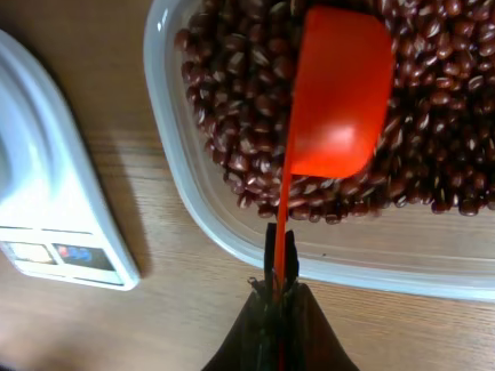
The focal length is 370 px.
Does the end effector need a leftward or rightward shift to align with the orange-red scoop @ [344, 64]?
right
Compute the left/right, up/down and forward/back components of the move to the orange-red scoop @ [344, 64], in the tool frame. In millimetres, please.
right 17 millimetres, up 52 millimetres and forward 43 millimetres
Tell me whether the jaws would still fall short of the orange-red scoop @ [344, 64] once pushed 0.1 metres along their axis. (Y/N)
N
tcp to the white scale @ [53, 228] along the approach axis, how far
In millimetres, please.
176 millimetres
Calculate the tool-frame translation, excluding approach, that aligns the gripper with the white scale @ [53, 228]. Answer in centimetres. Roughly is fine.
left 19 centimetres and down 10 centimetres
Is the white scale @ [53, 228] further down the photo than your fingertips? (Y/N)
N
